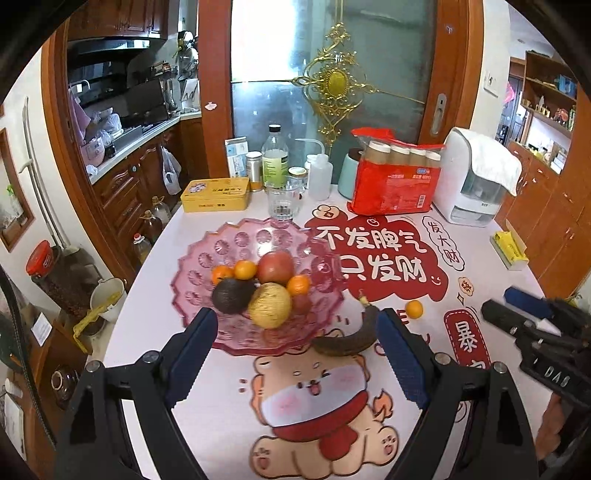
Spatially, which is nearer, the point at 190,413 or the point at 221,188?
the point at 190,413

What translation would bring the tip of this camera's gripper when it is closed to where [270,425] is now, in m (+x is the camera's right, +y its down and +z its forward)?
(-0.032, 0.203, 0.111)

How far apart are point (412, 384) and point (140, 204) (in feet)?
5.53

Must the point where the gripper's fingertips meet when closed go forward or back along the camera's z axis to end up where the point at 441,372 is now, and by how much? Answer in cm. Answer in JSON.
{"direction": "back", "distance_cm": 7.0}

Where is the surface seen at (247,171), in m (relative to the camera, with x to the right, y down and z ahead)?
(-0.135, -0.227, 0.618)

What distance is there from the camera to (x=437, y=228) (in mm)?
574

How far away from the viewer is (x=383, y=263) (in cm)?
46.7

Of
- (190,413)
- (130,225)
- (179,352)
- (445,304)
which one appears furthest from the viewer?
(130,225)

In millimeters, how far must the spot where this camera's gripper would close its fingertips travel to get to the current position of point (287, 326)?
212

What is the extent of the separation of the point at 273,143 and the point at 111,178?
43.00 inches

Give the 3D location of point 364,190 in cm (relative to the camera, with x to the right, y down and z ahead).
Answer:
(17.6, -15.1, 53.8)

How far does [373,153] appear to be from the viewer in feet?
1.57

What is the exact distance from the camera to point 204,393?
0.870ft

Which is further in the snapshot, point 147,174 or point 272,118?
point 147,174

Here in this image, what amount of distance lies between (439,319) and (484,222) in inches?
19.82

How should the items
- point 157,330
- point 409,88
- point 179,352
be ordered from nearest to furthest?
1. point 179,352
2. point 157,330
3. point 409,88

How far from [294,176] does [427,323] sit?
500mm

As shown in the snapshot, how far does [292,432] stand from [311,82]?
777mm

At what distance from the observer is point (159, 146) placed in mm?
1421

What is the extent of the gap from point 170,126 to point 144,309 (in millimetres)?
1828

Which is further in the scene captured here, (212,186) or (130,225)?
(130,225)

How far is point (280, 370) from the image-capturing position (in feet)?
0.99

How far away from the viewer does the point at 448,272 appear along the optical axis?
452 mm

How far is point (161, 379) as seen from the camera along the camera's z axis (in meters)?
0.06

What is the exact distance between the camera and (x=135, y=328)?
324mm

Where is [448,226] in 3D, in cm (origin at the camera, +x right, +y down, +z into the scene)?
(48.4, -7.6, 58.9)

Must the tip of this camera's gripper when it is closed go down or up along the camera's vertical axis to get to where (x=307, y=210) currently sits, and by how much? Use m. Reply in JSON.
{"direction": "up", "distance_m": 0.142}
